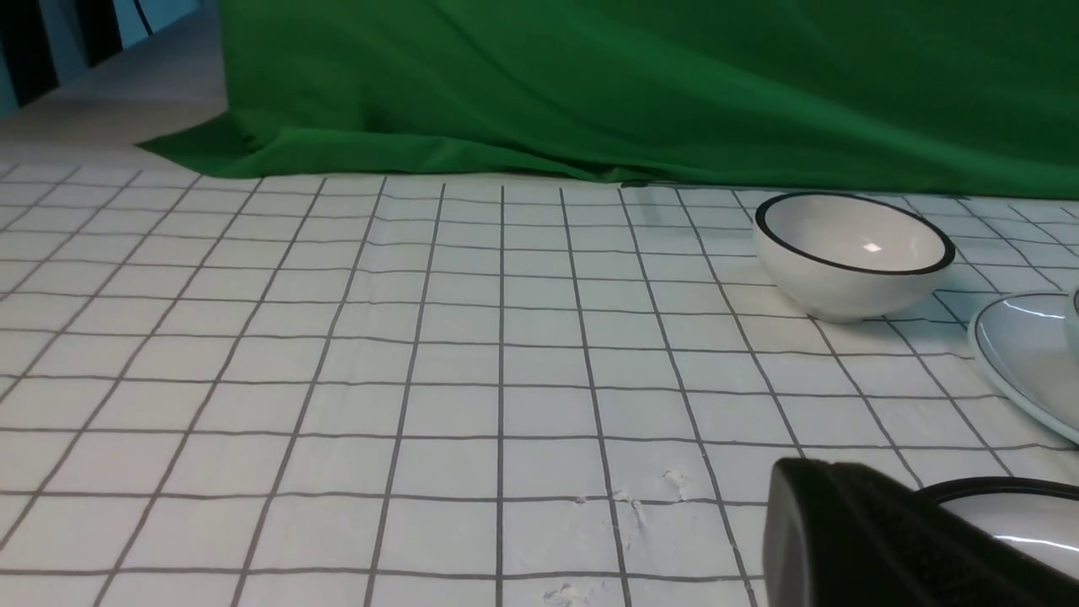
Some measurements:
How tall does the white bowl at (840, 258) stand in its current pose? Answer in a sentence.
Its top is 0.052 m up.

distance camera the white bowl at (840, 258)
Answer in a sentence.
I'd estimate 0.493 m.

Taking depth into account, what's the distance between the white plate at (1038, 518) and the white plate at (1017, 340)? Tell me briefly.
About 0.162 m apart.

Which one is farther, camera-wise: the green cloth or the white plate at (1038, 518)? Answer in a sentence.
The green cloth lies farther out.

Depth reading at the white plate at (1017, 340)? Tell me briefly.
0.442 m from the camera.

